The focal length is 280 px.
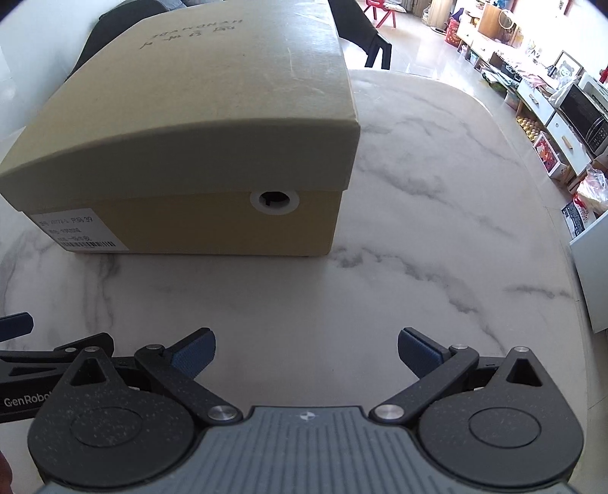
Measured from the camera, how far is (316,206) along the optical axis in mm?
152

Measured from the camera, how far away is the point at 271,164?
12.3cm

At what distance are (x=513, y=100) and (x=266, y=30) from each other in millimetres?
2694

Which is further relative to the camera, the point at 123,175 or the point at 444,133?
the point at 444,133

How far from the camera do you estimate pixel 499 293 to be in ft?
0.673

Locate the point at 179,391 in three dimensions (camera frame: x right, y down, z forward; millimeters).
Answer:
(-35, 35, 66)

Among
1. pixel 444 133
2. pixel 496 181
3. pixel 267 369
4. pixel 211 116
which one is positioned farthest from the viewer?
pixel 444 133

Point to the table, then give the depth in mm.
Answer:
(437,236), 225 mm

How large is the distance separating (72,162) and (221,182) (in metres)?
0.089

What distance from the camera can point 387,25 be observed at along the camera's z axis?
2.466m

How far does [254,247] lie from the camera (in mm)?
197

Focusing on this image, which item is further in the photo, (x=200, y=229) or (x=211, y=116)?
(x=200, y=229)

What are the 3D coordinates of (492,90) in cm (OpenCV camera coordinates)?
(176.7, -164.1, 189.8)

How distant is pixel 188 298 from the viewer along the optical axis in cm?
19.6

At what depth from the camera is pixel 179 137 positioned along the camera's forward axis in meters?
0.105

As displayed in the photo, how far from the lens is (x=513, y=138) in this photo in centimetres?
155.9

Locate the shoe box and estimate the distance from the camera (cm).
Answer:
[213, 125], 10.2 cm

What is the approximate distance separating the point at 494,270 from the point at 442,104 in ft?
0.829

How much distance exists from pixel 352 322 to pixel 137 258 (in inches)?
7.06
